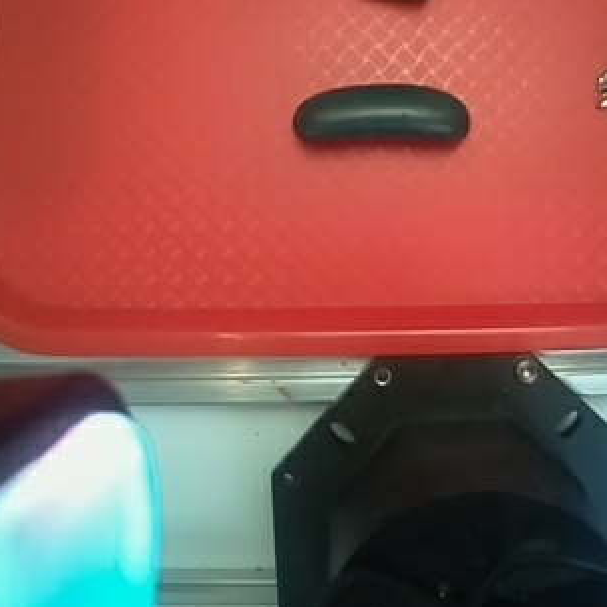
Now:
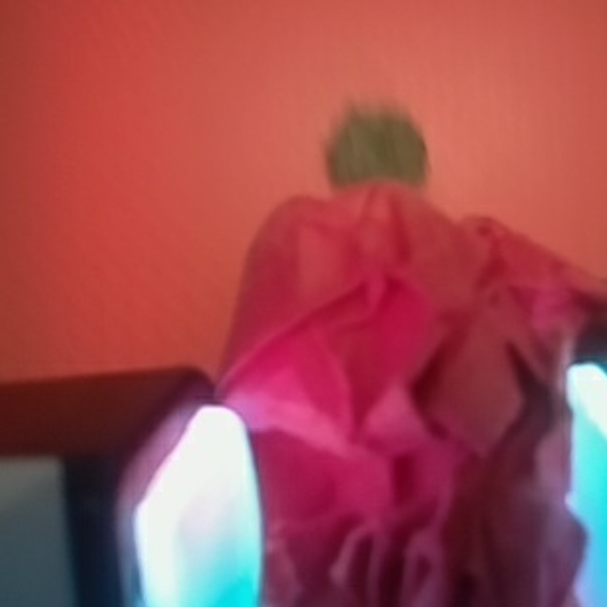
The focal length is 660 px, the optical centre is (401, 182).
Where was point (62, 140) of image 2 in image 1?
out of view
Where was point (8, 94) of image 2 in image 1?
out of view
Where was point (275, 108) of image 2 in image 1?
out of view
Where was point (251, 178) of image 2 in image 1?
out of view
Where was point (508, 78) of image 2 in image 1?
out of view
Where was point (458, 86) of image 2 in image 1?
out of view
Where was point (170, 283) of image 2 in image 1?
[221, 78]
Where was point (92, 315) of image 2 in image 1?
[153, 104]
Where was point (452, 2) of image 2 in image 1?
out of view
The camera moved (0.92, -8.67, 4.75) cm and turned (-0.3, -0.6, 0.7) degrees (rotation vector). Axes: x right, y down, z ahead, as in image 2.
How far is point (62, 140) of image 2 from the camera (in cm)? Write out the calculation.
Match in image 1: out of view, so can't triangulate
Depth by eye ≈ 25.3 cm
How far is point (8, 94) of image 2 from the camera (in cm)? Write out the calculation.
Match in image 1: out of view, so can't triangulate
Depth by eye ≈ 25.4 cm
